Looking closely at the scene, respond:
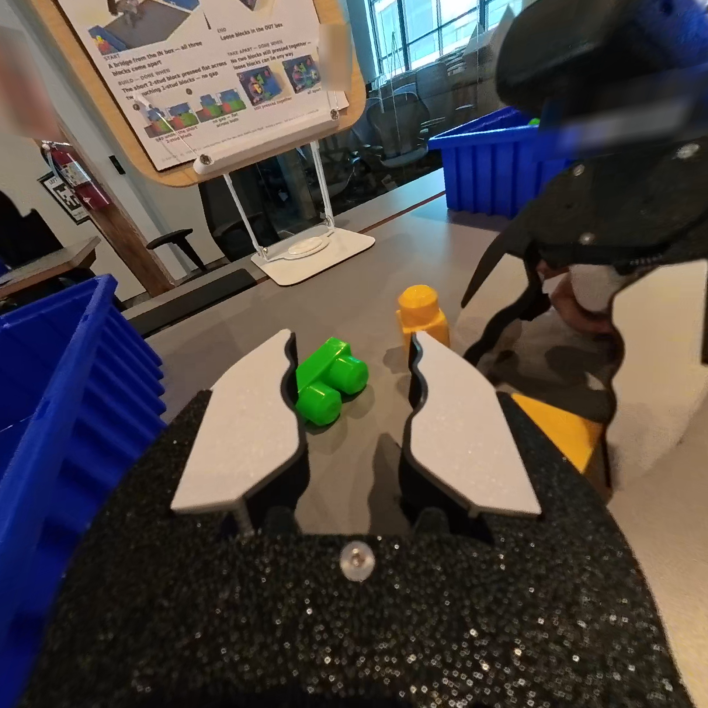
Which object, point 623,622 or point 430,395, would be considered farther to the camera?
point 430,395

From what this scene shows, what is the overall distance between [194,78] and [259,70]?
0.271 feet

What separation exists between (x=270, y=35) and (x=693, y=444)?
580 mm

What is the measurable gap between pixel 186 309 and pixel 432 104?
13.088ft

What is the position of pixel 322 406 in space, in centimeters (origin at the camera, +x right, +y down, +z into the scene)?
(-2.1, 3.5, 19.7)

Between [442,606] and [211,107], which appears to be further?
[211,107]

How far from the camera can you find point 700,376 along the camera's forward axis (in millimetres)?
106

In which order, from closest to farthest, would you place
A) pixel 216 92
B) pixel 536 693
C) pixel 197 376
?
pixel 536 693 < pixel 197 376 < pixel 216 92

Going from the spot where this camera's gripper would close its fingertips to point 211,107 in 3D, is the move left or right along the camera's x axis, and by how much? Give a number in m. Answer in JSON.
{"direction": "left", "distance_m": 0.179}

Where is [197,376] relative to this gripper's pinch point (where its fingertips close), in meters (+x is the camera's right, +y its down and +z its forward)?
(-0.162, 0.032, 0.164)

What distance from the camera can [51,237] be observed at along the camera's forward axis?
6.702 feet

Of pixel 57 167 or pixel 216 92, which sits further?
pixel 57 167

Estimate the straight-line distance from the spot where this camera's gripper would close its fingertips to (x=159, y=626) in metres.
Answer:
0.116

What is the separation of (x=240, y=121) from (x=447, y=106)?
395.5 cm

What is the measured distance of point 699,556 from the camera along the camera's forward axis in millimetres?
115

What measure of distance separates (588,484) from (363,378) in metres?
0.161

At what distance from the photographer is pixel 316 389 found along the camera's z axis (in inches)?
7.98

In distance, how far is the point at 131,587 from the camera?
0.049m

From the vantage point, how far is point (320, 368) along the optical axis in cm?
21.3

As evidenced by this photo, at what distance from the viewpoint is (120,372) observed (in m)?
0.241

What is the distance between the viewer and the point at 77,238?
2.871 metres

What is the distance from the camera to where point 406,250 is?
41.0 cm

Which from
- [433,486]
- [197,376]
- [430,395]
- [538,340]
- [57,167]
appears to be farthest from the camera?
[57,167]

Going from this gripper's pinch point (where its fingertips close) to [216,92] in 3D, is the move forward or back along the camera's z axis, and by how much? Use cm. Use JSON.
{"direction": "forward", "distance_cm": 22.8}

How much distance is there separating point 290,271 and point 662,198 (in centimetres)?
41.0

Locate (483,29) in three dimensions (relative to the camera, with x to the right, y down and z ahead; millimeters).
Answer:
(1590, -3979, 3645)

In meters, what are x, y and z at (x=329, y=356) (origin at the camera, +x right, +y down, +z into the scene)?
(-0.019, 0.002, 0.221)
